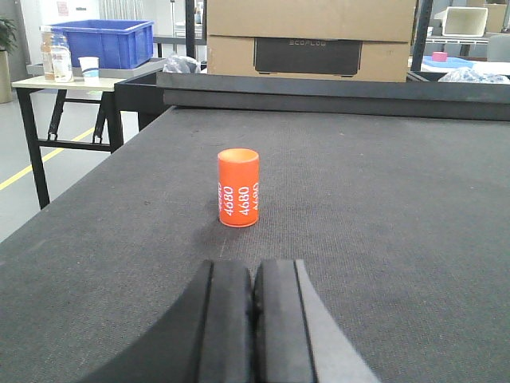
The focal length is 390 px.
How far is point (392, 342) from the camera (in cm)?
29.5
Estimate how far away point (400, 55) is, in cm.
90.0
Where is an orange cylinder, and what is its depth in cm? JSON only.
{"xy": [237, 163], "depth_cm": 41.2}
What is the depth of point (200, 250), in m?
0.398
